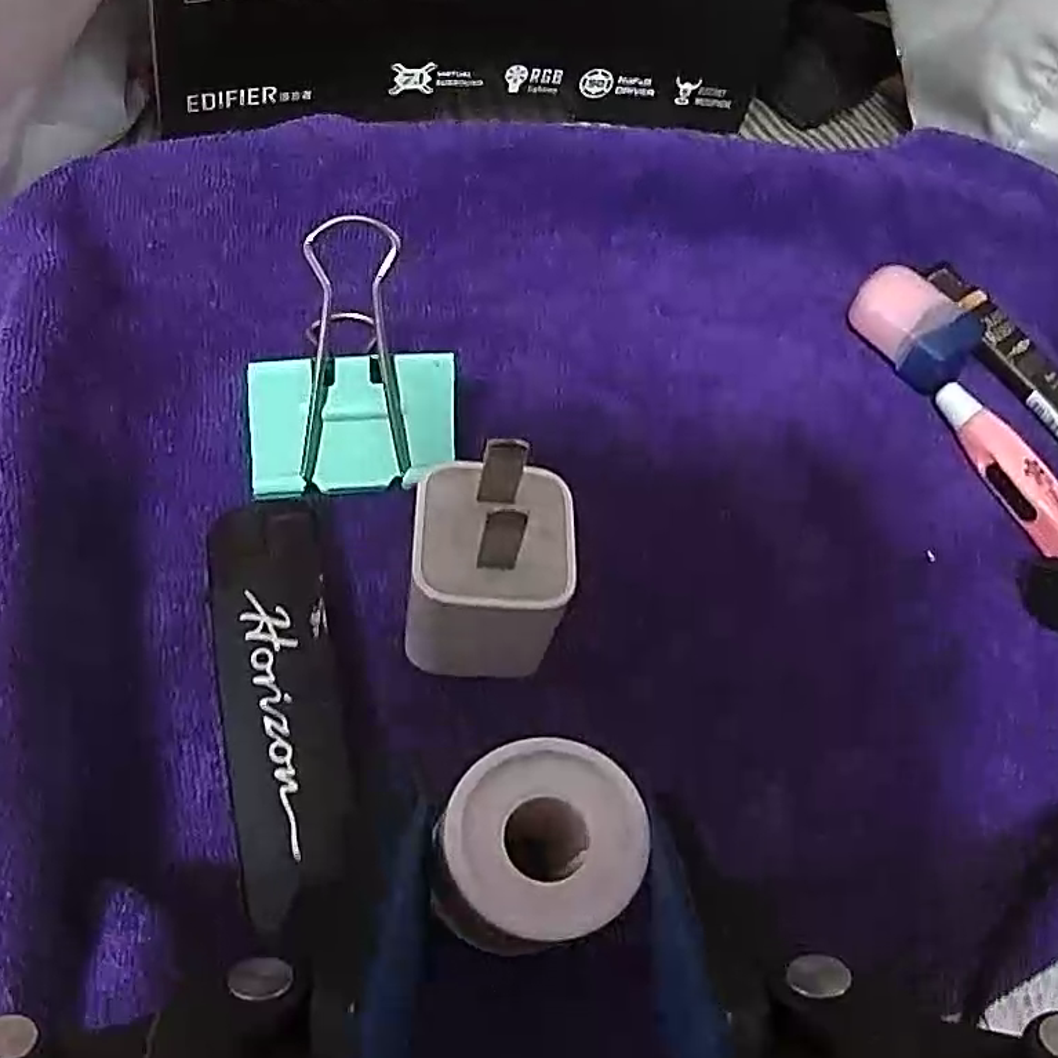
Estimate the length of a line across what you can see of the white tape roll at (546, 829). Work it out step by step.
Actual size ≈ 2.9 cm
Edge pixels: (543, 738), (543, 945)
Size in pixels = 945 - 738 = 207 px
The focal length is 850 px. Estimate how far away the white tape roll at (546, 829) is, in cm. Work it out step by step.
Depth = focal length × actual size / size in pixels = 850 × 2.9 / 207 = 11.9 cm
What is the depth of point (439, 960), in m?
0.127
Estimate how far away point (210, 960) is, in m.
0.113
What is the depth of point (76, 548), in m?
0.135
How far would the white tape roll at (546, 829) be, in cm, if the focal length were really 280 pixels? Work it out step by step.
Depth = focal length × actual size / size in pixels = 280 × 2.9 / 207 = 3.9 cm
